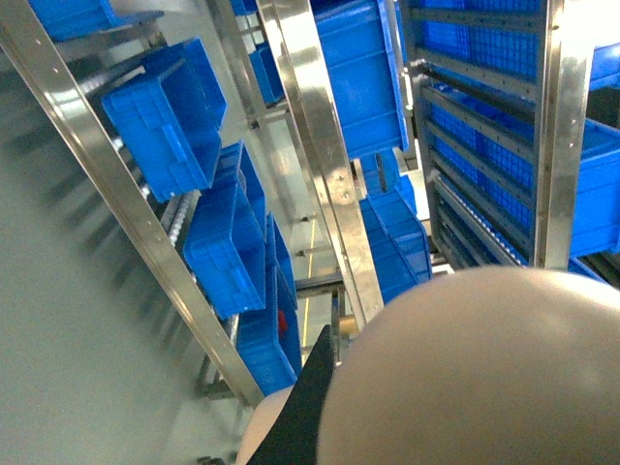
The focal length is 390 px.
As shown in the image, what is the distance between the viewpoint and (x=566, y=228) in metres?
1.091

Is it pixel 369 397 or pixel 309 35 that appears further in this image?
pixel 309 35

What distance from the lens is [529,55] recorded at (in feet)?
3.621

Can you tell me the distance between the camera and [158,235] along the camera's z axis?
1.077 meters

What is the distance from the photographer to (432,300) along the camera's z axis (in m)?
0.073

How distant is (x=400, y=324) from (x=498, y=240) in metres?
1.793

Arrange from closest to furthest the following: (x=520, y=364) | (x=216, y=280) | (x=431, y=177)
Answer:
1. (x=520, y=364)
2. (x=216, y=280)
3. (x=431, y=177)

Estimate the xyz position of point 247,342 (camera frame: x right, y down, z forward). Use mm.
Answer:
(-317, 439, 1695)

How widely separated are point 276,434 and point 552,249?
1.323m

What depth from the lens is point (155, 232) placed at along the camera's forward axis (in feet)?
3.505

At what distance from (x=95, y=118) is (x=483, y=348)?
100.5 cm

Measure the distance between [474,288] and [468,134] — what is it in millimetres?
1791

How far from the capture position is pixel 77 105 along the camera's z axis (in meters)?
0.877

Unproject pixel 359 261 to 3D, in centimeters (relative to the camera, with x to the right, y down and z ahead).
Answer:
(12.3, 5.9, 121.3)

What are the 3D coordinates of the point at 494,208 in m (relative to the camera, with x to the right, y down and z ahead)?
(0.717, -0.137, 1.597)

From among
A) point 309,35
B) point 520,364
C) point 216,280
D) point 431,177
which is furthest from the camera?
point 431,177

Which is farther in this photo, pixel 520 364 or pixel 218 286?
pixel 218 286

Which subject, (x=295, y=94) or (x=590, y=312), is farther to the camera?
(x=295, y=94)

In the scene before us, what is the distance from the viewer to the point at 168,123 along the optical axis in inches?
41.00

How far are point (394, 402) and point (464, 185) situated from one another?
191.8 centimetres

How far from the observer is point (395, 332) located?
0.233ft

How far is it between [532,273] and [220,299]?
4.590ft

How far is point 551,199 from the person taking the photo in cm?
100.3
